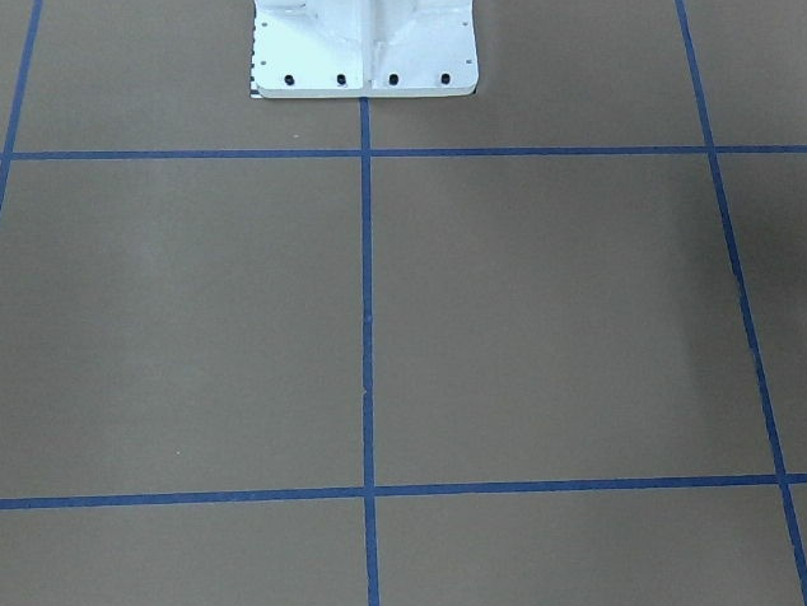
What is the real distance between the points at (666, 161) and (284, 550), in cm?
61.4
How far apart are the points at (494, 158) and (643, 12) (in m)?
0.31
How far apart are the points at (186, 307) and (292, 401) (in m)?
0.15
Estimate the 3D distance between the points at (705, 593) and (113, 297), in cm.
65.3
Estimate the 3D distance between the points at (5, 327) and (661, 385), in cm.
66.4
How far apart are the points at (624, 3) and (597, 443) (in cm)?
60.2
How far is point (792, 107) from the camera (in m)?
1.06
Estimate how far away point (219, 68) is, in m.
1.03
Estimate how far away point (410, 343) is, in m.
0.90
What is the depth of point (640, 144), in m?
1.02
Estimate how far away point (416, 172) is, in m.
0.99
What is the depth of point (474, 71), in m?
1.05
